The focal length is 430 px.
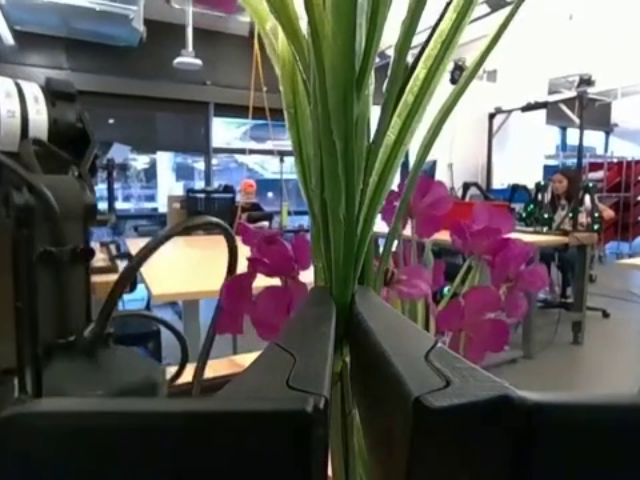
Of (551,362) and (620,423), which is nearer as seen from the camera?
(620,423)

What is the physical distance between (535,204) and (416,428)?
382.5cm

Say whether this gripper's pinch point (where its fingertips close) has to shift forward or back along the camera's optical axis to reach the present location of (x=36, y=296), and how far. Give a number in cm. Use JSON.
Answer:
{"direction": "forward", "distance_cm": 16.9}

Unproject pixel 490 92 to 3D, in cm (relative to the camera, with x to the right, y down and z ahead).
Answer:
(167.2, -145.3, 427.5)

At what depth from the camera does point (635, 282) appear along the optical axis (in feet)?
14.549

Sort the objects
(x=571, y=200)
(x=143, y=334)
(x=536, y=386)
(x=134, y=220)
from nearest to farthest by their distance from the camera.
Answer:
1. (x=143, y=334)
2. (x=536, y=386)
3. (x=571, y=200)
4. (x=134, y=220)

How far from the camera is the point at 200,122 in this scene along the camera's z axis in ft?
14.898

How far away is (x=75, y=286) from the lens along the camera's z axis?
0.292m

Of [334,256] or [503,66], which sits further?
[503,66]

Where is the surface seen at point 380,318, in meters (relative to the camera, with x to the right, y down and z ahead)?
(0.012, 0.015, 0.087)

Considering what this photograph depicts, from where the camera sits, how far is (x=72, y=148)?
32.0 cm

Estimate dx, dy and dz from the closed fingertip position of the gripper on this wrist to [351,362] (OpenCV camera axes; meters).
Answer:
(0.000, 0.010, -0.012)

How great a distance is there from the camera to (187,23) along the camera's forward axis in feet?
12.319

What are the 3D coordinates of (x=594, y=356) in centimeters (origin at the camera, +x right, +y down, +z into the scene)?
(186.9, 79.6, 298.9)

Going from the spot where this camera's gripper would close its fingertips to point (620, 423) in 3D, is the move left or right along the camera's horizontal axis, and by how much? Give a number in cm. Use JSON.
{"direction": "right", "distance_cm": 1.8}

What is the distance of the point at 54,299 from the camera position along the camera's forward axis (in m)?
0.284

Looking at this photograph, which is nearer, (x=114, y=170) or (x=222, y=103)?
(x=114, y=170)

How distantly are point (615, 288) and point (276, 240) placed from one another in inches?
213.62

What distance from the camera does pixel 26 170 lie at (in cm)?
29.1

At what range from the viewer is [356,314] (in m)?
0.092

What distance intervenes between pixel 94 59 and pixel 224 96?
1304 millimetres

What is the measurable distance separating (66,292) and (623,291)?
5.361 m

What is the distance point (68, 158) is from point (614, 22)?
5.014m

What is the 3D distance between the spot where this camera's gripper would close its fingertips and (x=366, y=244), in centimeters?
1.7

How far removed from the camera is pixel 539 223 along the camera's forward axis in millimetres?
3387

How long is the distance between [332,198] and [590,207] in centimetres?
392.4

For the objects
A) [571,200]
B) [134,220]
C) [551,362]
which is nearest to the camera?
[551,362]
